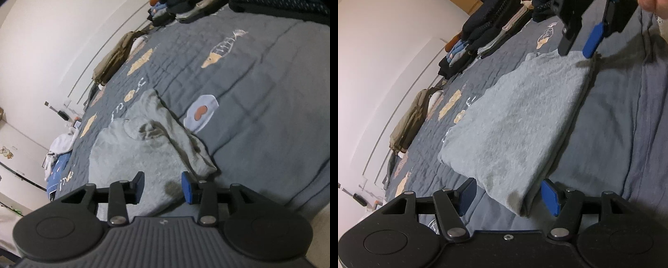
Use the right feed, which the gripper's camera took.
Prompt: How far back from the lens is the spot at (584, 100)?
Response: The camera sees the spot at (584, 100) at a depth of 20.2 cm.

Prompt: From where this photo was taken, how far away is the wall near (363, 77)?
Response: Measured from the camera, the wall near (363, 77) is 140.0 cm away.

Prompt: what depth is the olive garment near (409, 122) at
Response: The olive garment near (409, 122) is at a depth of 138.7 cm.

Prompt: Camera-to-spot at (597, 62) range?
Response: In camera coordinates, the spot at (597, 62) has a depth of 22.3 cm.

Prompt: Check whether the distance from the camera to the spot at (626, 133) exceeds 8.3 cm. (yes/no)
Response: yes

